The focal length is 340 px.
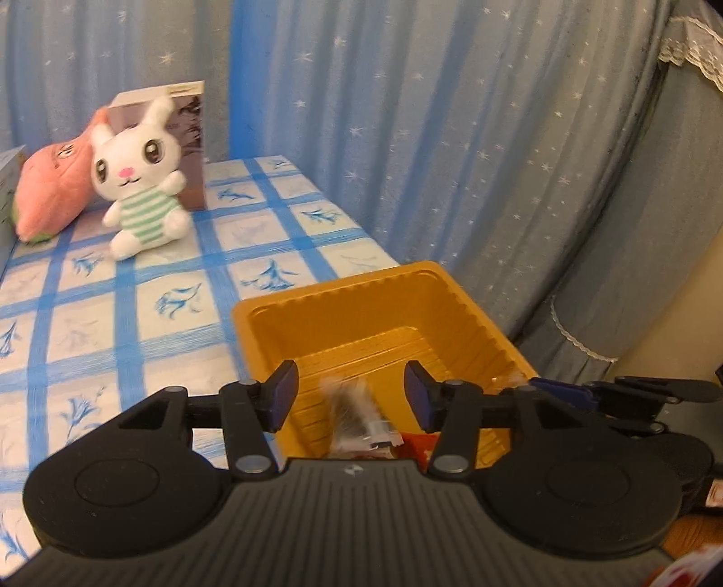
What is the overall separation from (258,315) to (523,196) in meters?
0.973

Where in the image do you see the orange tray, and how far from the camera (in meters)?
(475, 316), 0.306 meters

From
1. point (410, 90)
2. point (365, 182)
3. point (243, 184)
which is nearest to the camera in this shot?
point (243, 184)

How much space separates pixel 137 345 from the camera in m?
0.286

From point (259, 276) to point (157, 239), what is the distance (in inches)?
5.76

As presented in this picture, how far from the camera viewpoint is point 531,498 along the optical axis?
45 millimetres

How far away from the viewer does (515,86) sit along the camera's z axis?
0.677 m

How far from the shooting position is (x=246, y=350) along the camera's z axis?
23.9 centimetres

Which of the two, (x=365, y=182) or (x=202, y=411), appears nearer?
(x=202, y=411)

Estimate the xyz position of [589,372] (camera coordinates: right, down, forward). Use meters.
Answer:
(0.875, 0.322, 0.990)

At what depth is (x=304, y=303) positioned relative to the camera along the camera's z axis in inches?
11.47

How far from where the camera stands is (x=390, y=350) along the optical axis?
343 mm

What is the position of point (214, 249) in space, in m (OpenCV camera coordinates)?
(-0.178, -0.047, 0.410)

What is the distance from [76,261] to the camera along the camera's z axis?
1.128ft

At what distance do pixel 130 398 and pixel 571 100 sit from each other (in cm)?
116.5

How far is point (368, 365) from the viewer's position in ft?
1.067

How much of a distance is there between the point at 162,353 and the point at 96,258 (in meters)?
0.201

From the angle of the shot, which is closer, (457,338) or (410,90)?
(457,338)
